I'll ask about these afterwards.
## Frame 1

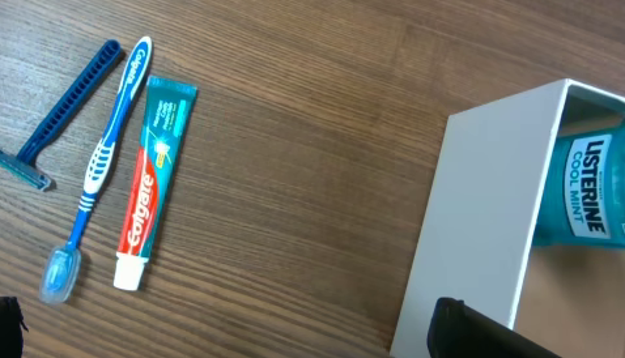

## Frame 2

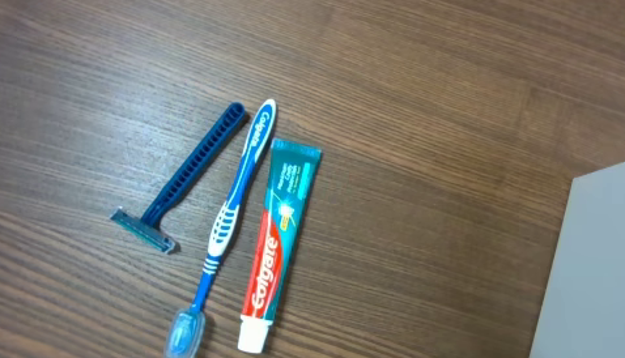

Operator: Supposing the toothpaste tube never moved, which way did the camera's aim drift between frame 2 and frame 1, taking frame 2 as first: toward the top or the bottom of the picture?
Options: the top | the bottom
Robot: the bottom
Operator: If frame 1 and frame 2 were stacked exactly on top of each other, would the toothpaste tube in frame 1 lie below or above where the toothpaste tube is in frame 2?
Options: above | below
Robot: above
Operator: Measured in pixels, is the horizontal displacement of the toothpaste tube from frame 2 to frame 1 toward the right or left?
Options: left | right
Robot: left
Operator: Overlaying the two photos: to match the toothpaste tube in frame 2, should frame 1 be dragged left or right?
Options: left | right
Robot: right
